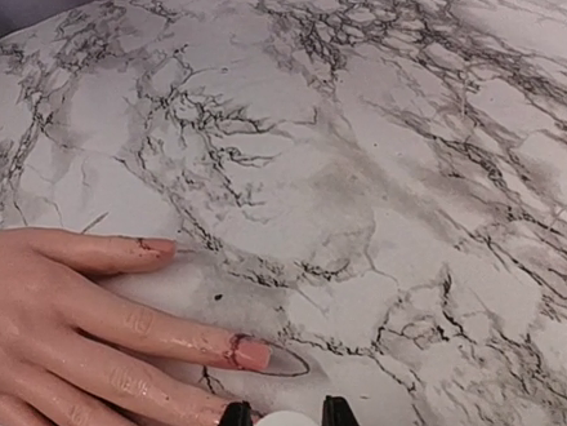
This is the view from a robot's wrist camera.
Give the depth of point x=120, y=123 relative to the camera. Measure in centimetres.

about 26.8 cm

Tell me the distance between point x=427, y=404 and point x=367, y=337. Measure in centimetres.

about 3.3 cm

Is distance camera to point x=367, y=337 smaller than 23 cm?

yes

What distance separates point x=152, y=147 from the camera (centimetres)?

about 24.5 cm

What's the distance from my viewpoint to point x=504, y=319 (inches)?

about 5.9 in

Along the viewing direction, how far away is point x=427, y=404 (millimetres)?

about 134 mm

